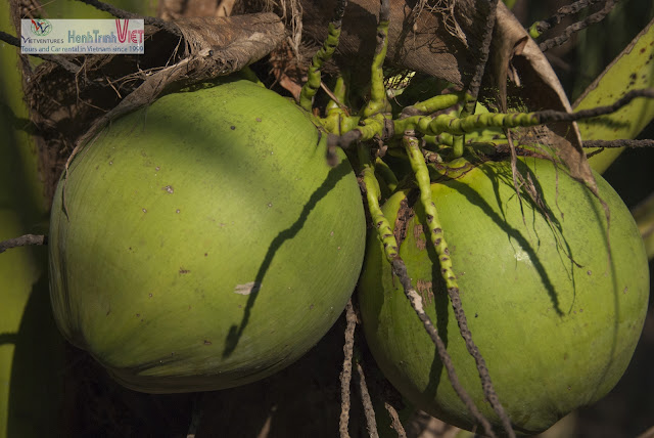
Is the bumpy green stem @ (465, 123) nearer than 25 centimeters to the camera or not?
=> No.
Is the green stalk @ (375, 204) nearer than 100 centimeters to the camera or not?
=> Yes.
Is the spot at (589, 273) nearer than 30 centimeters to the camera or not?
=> No.
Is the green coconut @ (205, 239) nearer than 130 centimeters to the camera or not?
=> Yes.
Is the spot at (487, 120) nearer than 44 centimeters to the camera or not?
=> No.
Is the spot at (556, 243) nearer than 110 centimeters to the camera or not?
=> Yes.
